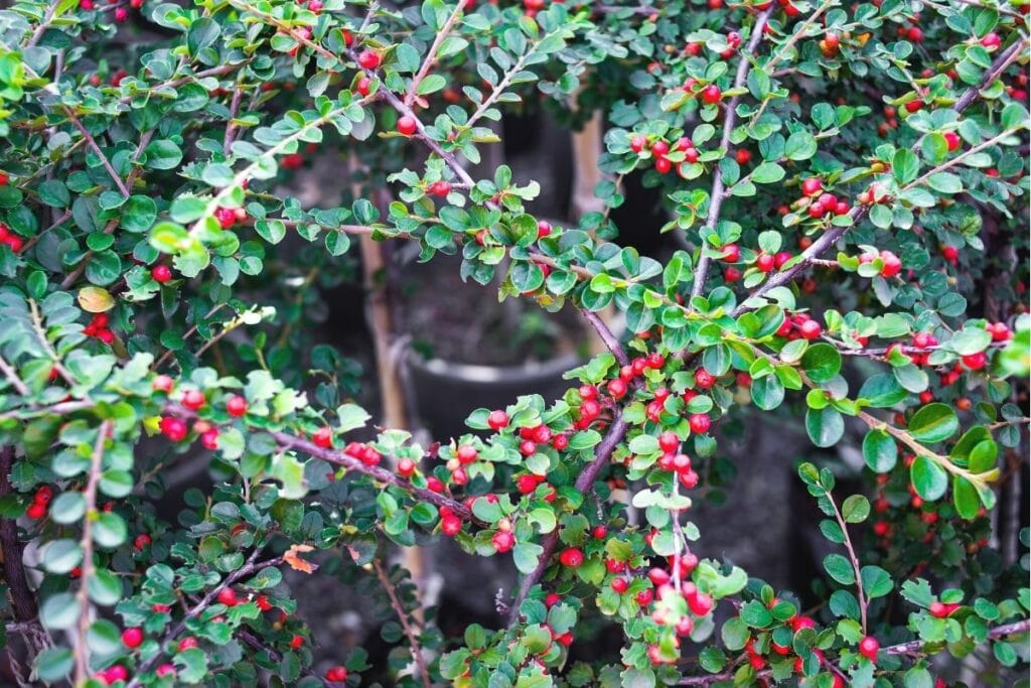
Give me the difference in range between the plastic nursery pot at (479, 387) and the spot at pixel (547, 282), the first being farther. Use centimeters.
86.4 cm.
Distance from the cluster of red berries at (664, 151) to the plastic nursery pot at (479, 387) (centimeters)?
83.5 cm.
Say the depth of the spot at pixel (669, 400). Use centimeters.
82.0 cm.
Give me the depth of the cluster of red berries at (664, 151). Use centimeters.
90.7 cm.
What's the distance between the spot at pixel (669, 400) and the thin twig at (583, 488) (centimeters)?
8.0 cm.
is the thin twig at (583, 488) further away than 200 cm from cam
No.
